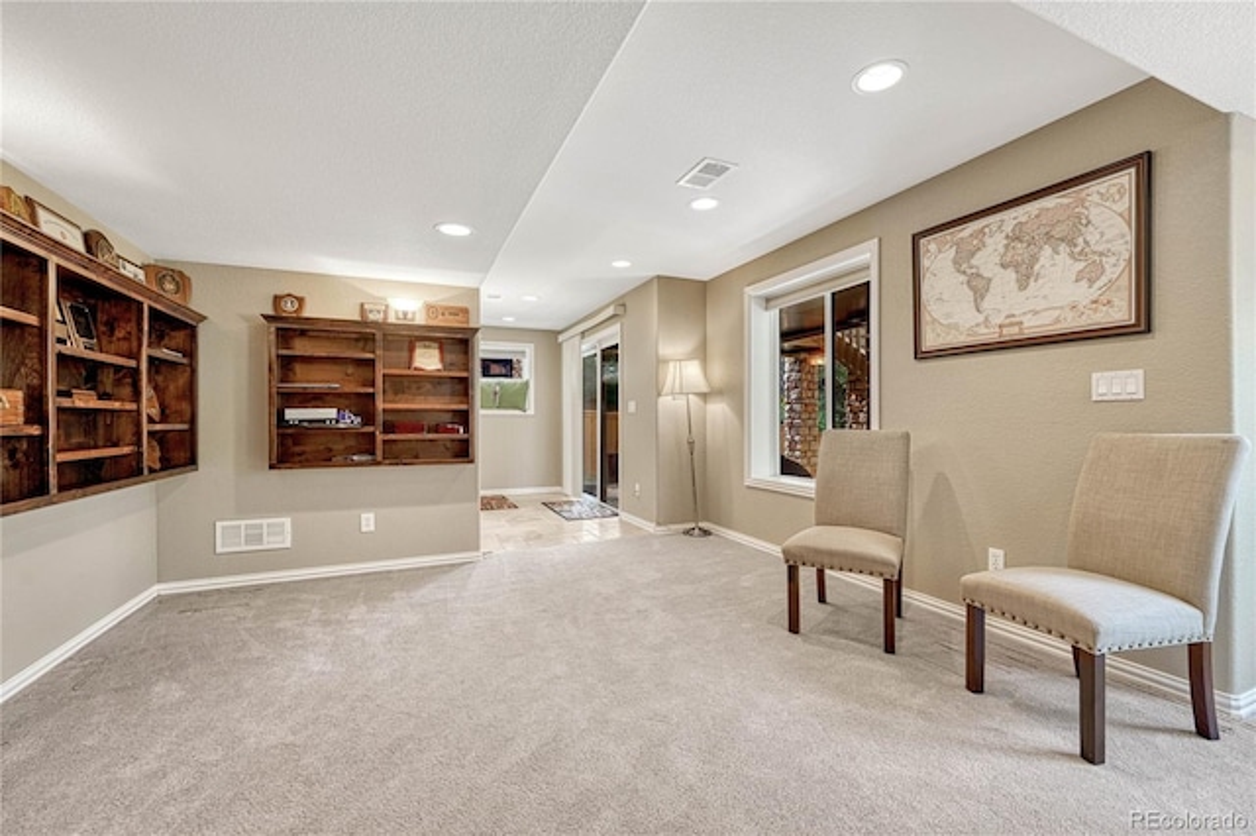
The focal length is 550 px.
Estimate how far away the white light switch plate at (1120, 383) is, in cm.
223.6
